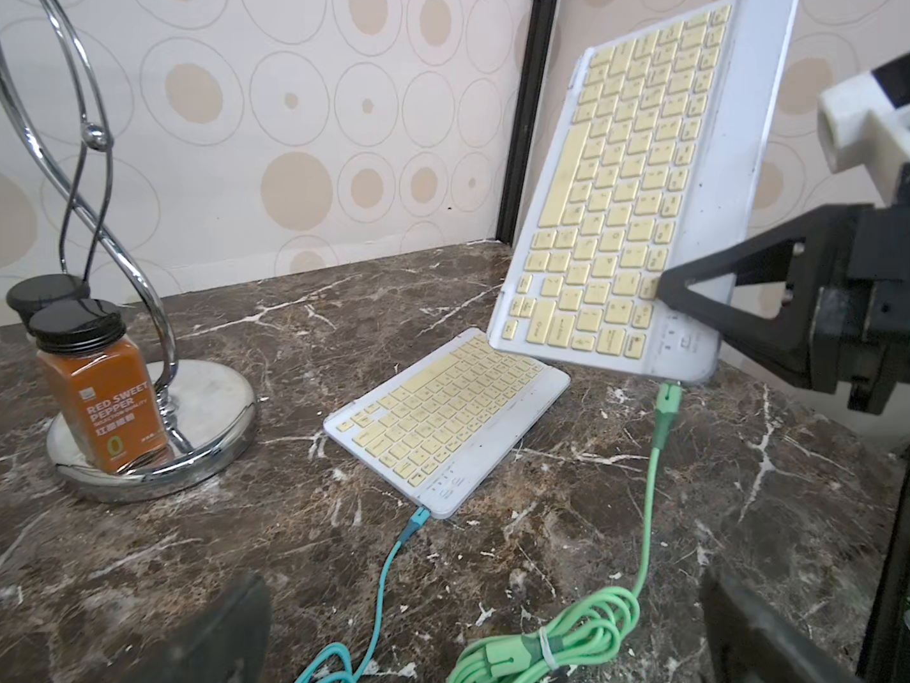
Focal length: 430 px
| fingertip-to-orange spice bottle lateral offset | left: 24.2cm |
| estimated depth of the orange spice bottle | 26.4cm |
